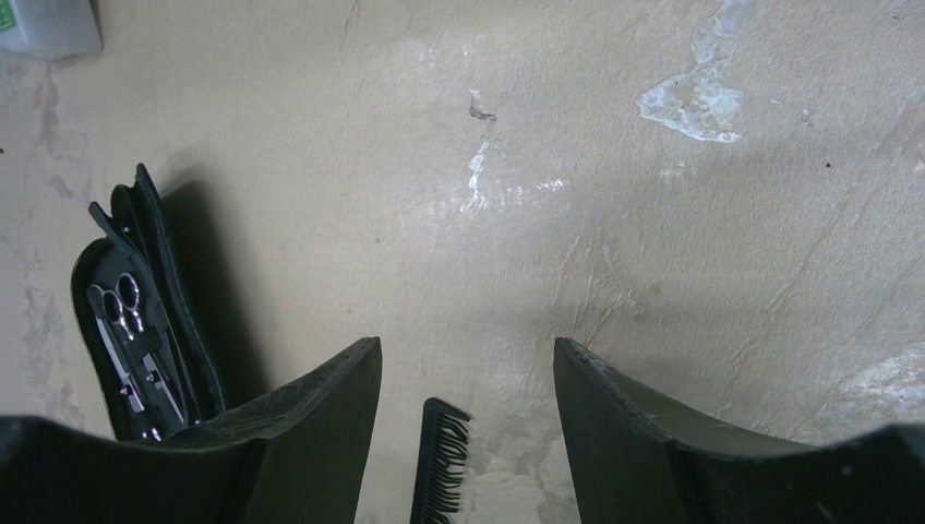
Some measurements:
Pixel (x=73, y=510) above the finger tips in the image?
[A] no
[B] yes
[A] no
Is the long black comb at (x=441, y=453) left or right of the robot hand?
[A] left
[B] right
[A] left
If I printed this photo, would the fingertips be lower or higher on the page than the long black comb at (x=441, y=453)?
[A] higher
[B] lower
[A] higher
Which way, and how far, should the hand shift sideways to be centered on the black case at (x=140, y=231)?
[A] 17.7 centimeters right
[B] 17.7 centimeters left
[B] 17.7 centimeters left
